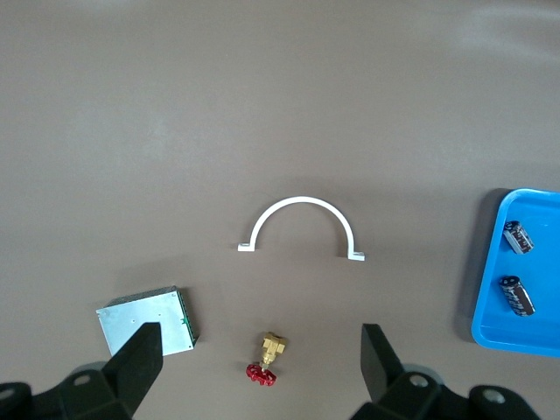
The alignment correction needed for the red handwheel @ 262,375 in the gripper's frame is 2.4 centimeters left and 23.0 centimeters down.
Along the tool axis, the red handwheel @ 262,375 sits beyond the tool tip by 35.9 centimeters.
